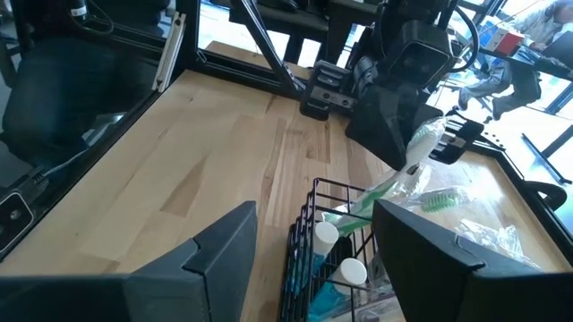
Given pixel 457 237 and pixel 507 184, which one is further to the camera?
pixel 507 184

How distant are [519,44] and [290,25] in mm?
1875

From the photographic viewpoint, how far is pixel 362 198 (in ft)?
0.922

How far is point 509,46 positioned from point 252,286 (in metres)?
2.351

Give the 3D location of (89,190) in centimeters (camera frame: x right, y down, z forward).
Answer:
(-23.5, 3.5, 33.0)

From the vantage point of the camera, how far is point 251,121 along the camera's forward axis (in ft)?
1.690

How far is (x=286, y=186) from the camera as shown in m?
0.421

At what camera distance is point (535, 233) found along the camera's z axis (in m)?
0.493

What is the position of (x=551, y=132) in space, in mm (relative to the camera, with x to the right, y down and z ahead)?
(2703, -289, 2988)

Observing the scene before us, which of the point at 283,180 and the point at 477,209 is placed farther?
the point at 477,209

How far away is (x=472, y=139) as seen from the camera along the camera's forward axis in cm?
29.9

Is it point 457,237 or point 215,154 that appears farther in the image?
point 215,154

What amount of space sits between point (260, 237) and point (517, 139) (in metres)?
3.523

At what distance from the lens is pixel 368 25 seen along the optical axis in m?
0.884

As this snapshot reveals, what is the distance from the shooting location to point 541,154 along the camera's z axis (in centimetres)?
275.7

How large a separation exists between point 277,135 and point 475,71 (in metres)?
3.013

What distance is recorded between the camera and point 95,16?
582 mm

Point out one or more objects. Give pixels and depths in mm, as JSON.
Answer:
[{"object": "caddy", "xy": [327, 241], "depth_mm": 246}]
